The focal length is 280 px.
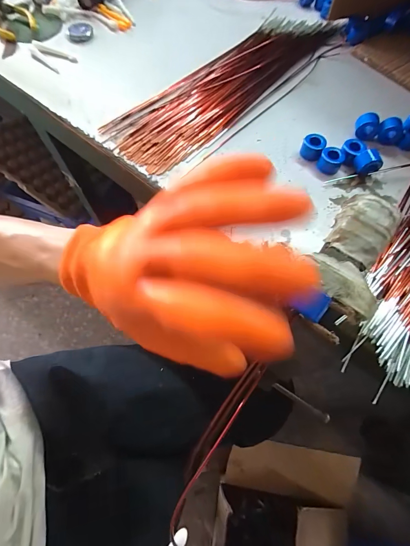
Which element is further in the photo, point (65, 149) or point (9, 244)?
point (65, 149)

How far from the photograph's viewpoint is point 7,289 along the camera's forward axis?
99.2cm

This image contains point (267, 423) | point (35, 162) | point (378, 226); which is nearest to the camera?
point (378, 226)

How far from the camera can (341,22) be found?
0.449m

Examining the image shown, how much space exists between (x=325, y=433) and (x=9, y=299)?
3.680 ft

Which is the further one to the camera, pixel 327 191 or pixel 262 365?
pixel 327 191

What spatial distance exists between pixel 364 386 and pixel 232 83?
2.699ft

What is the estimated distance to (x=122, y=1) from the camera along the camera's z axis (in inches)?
18.22

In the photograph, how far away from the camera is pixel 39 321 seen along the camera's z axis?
0.989 metres

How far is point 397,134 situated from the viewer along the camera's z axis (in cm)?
34.3

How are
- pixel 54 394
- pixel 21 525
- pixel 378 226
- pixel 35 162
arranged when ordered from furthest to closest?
1. pixel 35 162
2. pixel 54 394
3. pixel 21 525
4. pixel 378 226

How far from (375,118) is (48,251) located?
1.293 ft

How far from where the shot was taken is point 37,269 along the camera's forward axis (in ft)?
0.846

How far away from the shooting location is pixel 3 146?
731 millimetres

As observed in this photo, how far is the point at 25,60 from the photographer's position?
41.2 centimetres

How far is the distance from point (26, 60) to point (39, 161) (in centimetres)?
40.5

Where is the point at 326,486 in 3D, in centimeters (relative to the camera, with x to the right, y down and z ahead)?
(28.4, 50.2, 66.0)

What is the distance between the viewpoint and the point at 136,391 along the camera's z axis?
37.7 centimetres

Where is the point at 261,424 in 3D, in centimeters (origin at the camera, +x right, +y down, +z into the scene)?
(9.0, 24.0, 44.4)

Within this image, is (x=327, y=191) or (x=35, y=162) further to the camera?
(x=35, y=162)

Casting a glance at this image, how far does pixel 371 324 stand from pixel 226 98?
1.087ft

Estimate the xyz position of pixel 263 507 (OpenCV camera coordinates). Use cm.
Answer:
(15.2, 61.2, 73.2)
